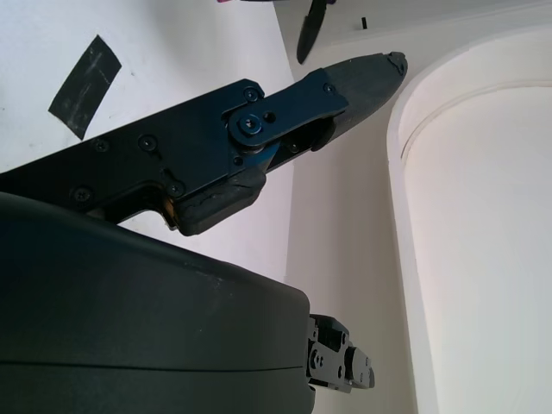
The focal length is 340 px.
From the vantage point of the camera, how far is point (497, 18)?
0.874m

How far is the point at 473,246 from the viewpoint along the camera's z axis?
0.589m

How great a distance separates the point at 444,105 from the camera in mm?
763

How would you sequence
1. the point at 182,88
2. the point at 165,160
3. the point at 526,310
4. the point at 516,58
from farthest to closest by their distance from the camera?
the point at 516,58, the point at 526,310, the point at 182,88, the point at 165,160

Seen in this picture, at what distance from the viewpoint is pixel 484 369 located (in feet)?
1.632

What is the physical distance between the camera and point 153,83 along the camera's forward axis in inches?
13.05

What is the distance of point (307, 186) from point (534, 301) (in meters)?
0.470

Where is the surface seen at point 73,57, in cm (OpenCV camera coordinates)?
(-15.3, -11.0, 24.5)

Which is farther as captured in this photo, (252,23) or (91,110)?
(252,23)

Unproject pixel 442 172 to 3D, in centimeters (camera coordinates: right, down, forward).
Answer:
(32.2, -7.3, 68.5)

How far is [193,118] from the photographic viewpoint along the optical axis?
0.272 ft

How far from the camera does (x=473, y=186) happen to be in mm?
646

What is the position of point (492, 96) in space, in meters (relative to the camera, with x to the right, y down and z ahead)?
(0.463, -0.248, 0.744)

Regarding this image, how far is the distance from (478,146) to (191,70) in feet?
1.931

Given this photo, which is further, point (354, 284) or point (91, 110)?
point (354, 284)

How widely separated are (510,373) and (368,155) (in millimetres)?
483

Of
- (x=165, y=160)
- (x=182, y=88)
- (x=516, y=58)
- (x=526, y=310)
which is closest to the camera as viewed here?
(x=165, y=160)

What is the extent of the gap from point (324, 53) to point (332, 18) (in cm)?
21.0

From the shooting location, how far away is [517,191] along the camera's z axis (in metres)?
0.614

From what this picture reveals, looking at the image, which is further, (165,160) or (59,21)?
(59,21)

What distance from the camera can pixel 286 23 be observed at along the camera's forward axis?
3.765 feet

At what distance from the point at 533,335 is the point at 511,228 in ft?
0.575

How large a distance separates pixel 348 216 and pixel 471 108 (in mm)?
369
